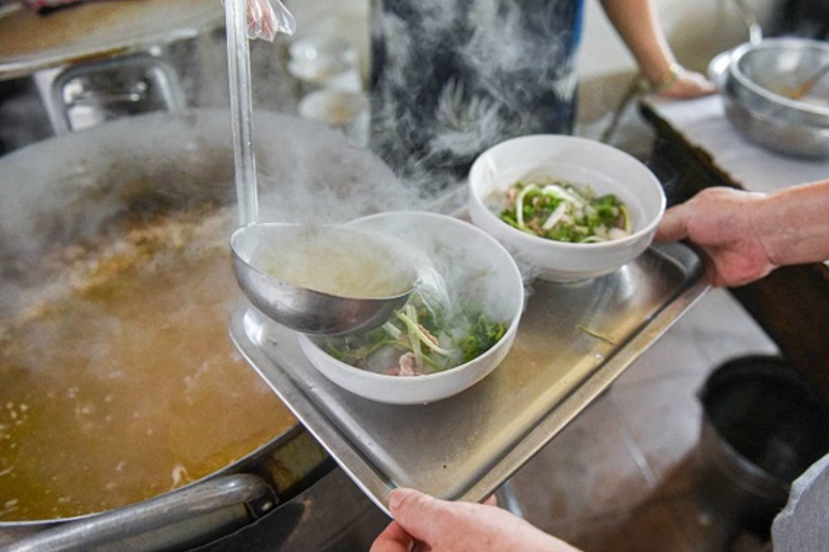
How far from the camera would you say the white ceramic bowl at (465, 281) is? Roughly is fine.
65 centimeters
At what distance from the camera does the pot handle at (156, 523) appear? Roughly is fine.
55 centimeters
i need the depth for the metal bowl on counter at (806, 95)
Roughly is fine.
104 centimeters
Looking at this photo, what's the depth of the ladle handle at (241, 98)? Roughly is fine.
58 centimeters
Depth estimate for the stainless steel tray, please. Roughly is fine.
59 centimeters
